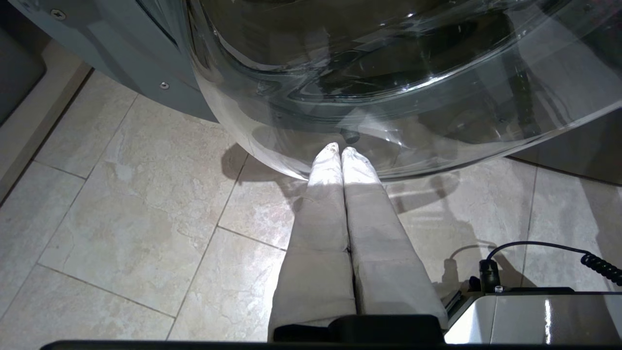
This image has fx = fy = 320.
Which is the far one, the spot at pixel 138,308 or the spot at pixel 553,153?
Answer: spot at pixel 553,153
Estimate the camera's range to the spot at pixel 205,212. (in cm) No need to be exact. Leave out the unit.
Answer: 72
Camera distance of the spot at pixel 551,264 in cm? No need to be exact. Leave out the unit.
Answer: 69
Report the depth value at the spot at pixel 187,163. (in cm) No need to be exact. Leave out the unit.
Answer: 75
